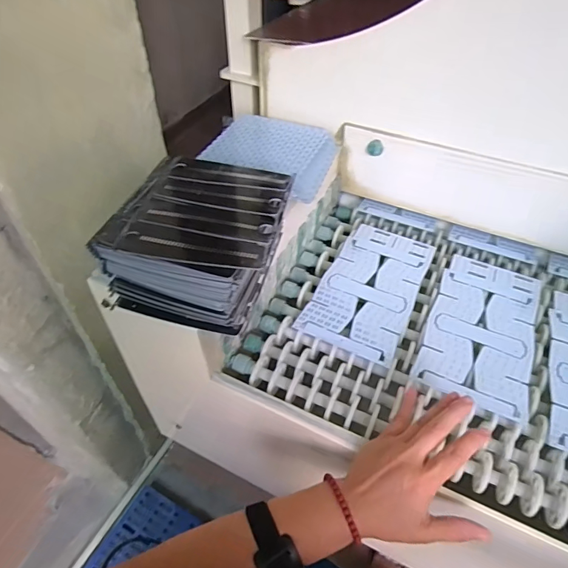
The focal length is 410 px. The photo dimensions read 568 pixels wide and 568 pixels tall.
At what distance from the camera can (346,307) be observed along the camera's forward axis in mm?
558

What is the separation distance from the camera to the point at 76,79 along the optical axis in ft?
2.135

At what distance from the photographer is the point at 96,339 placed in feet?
2.992

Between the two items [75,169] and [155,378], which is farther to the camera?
[75,169]

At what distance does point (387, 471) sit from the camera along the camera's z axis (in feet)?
1.246

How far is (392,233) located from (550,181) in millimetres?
246

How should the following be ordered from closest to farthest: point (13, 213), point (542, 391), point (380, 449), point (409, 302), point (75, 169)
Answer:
1. point (380, 449)
2. point (542, 391)
3. point (409, 302)
4. point (13, 213)
5. point (75, 169)

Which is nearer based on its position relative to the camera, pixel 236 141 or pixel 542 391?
pixel 542 391

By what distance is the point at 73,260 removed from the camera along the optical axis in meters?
0.756

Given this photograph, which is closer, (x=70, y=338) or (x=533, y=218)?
(x=533, y=218)

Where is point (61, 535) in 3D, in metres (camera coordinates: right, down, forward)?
(-0.683, 0.772, 1.266)

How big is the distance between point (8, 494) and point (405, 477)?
1.525m

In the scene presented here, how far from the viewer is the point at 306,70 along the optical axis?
62.9cm

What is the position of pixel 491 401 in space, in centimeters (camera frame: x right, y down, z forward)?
(23.7, 13.4, 47.1)

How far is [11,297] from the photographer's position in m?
0.688

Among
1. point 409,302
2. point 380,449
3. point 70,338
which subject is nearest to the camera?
point 380,449

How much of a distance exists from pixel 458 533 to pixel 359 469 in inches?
3.88

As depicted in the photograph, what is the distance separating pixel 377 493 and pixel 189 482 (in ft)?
3.917

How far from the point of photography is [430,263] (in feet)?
2.036

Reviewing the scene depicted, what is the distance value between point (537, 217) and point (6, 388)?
3.965ft

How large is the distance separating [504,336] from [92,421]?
0.954m

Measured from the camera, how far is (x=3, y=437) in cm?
142.0

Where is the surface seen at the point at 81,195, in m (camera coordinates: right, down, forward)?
(-0.360, -0.156, 0.730)
